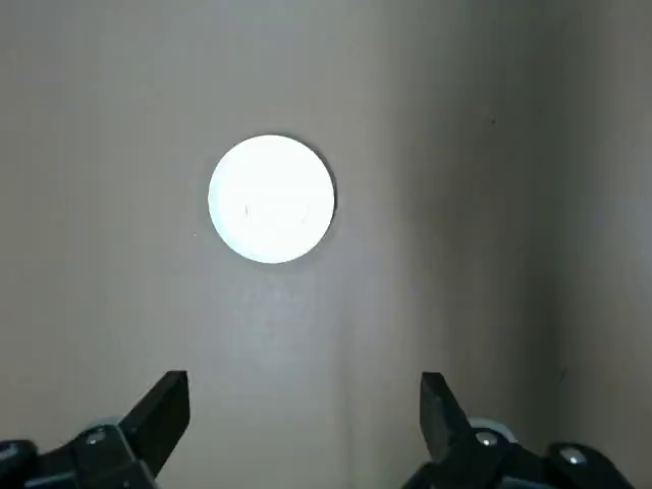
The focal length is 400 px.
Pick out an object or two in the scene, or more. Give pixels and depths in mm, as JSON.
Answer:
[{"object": "plain dish", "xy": [272, 200], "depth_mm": 590}]

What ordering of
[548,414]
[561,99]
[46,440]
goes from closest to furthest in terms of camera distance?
[561,99] < [548,414] < [46,440]

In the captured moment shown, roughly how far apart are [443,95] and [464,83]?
3.3 centimetres

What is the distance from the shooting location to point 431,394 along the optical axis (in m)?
0.123

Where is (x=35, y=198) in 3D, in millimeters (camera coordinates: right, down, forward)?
(-456, -81, 611)

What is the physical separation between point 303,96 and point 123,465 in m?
0.563

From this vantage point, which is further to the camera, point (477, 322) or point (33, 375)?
point (33, 375)

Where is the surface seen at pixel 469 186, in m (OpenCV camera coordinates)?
(0.208, -0.093, 0.580)

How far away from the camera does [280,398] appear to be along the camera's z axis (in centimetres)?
62.8

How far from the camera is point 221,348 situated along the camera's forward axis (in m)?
0.624

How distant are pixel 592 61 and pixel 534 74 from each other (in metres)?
0.081

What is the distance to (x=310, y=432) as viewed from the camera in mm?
632

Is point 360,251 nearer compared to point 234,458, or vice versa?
point 360,251

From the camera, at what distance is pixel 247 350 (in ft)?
2.042

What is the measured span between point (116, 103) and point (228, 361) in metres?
0.430

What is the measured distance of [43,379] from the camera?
0.644 meters

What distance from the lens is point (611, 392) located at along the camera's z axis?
1.977ft

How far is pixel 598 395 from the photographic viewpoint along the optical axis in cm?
60.4
